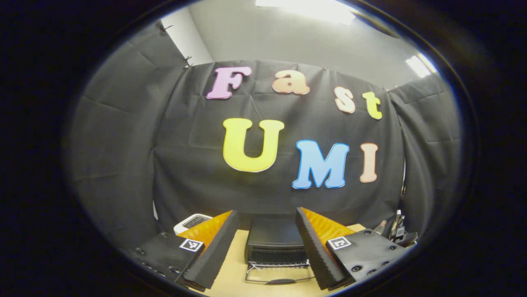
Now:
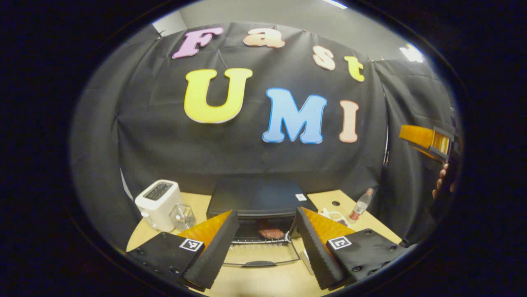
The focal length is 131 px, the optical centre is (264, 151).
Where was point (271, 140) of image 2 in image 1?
[300, 187]
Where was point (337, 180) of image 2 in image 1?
[357, 215]
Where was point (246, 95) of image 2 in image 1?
[279, 147]
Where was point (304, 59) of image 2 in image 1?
[328, 105]
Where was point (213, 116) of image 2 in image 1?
[250, 166]
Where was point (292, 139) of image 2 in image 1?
[318, 185]
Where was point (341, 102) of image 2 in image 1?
[362, 145]
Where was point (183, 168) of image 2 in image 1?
[220, 206]
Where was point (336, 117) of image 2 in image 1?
[358, 161]
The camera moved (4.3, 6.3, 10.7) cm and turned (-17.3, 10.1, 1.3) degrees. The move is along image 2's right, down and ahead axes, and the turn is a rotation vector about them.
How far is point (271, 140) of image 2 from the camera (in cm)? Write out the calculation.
Match in image 1: (300, 187)
Lens distortion: too large to triangulate
Depth ≈ 67.5 cm
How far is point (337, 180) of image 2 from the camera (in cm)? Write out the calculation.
Match in image 1: (357, 215)
Lens distortion: too large to triangulate
Depth ≈ 82.8 cm
